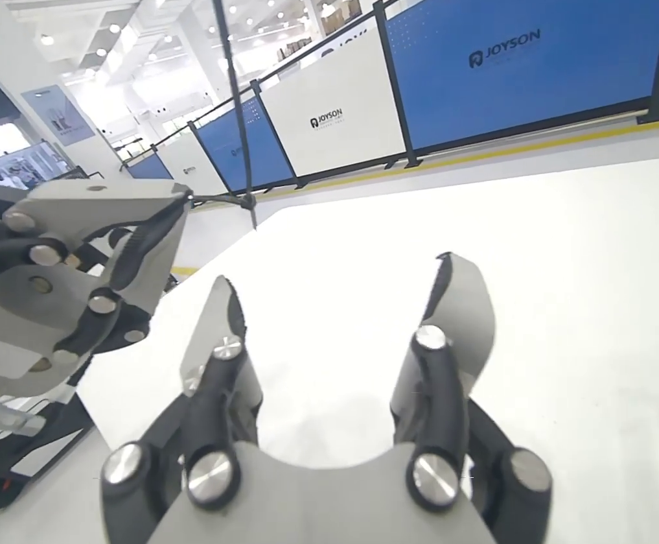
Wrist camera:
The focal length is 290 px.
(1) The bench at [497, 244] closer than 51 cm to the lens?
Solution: Yes.
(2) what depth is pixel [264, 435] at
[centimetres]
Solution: ~26.6 cm.
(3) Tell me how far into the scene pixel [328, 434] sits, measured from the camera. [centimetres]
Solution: ~24.2 cm.
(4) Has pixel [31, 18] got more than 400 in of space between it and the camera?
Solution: No.
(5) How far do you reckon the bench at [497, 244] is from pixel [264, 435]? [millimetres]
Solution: ~327 mm.
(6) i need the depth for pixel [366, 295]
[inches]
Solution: ~14.0 in.
